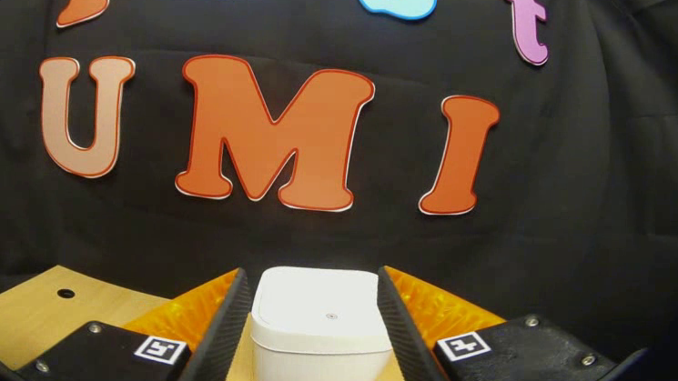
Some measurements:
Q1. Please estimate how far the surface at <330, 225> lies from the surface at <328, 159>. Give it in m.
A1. 0.155 m

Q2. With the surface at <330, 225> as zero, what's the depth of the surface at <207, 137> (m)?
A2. -0.117 m

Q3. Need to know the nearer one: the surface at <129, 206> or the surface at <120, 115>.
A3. the surface at <120, 115>

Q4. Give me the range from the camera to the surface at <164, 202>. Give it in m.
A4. 0.510 m

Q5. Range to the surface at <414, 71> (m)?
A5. 0.504 m

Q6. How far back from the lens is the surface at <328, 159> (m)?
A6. 0.523 m

